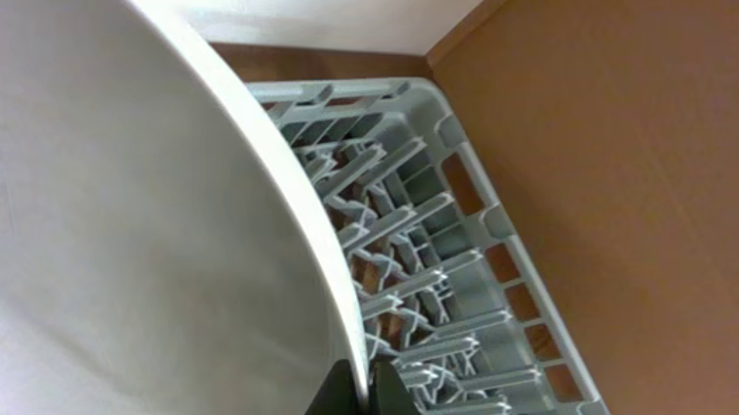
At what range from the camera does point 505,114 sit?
58.8 cm

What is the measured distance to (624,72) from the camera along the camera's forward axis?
496 mm

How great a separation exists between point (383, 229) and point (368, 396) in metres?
0.298

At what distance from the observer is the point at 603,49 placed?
19.95 inches

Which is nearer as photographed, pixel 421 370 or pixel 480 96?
pixel 421 370

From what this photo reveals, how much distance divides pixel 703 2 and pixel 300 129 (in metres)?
0.410

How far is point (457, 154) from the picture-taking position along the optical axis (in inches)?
17.14

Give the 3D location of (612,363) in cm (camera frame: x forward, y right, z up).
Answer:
(53.9, 28.9, -18.6)

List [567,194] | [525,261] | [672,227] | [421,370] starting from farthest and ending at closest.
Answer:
[567,194] → [672,227] → [525,261] → [421,370]

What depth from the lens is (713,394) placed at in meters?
0.474

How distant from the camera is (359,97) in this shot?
38.6 cm

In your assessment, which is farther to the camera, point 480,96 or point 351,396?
point 480,96

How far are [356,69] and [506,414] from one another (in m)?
0.403

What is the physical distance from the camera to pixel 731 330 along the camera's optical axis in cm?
45.8

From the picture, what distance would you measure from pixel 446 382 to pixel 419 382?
0.067m

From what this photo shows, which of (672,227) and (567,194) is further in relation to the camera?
(567,194)

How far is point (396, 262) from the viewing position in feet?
1.412

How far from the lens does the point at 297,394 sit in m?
0.120

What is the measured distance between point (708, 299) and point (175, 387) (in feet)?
1.730

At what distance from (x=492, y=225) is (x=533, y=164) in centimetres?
18.8

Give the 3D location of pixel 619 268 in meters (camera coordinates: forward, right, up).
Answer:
(0.523, 0.286, -0.070)

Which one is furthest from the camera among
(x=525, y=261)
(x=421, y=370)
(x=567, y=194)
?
(x=567, y=194)

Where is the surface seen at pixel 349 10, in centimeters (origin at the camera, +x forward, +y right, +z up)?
(48.4, -2.1, 20.8)
